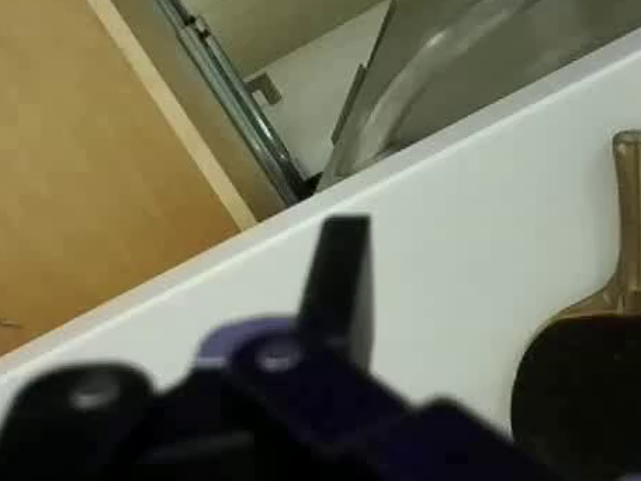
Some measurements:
farther from camera (the spot at column 316, row 317 vs the spot at column 184, row 61):
spot at column 184, row 61
Euclidean distance the spot at column 316, row 317 to the spot at column 184, row 61 (millimeters):
574
the spot at column 138, row 311 z distance from camera (millimeters):
596
the spot at column 263, row 360 camera depth (millimeters):
117
nearer of the spot at column 252, row 355 and the spot at column 477, row 401:
spot at column 252, row 355
distance from the spot at column 263, row 360 to the spot at column 138, row 311 (millimeters):
488
